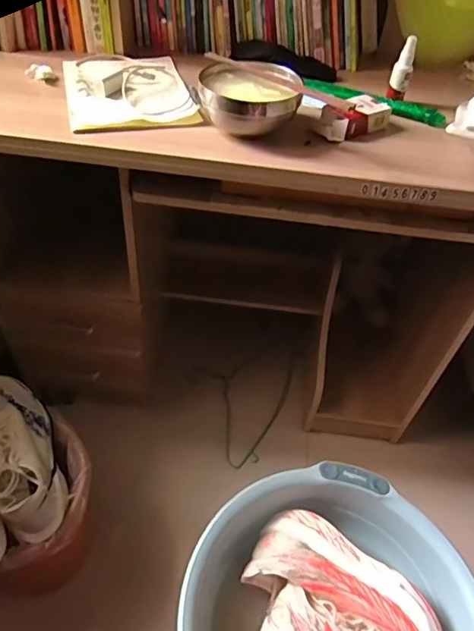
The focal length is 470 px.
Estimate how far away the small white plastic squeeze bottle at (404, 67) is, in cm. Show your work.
Endpoints: (414, 35), (395, 90)
Actual span ~ 9.5 cm
Apparent span = sqrt((414 - 395)**2 + (90 - 35)**2) = 58 px
Distance = focal length * actual span / apparent span = 470 * 9.5 / 58 = 77.0 cm
